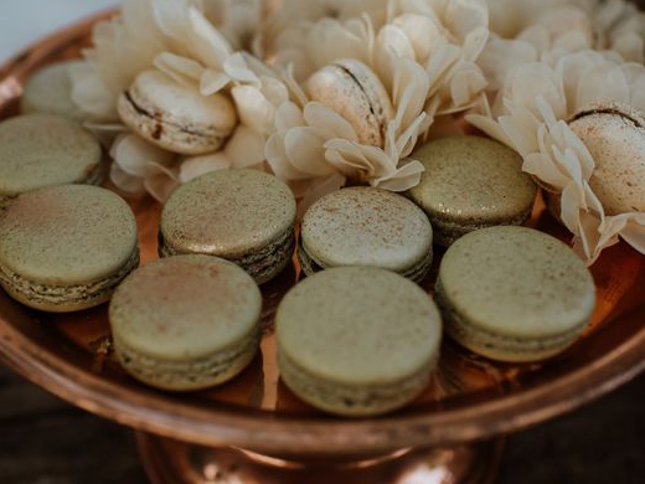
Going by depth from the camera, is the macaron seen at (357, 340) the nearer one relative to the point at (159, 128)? Yes
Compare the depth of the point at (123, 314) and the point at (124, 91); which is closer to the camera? point at (123, 314)
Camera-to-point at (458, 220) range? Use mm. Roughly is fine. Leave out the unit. 397
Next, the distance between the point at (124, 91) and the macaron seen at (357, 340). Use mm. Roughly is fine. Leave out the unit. 143
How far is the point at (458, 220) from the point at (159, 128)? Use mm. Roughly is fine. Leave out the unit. 105
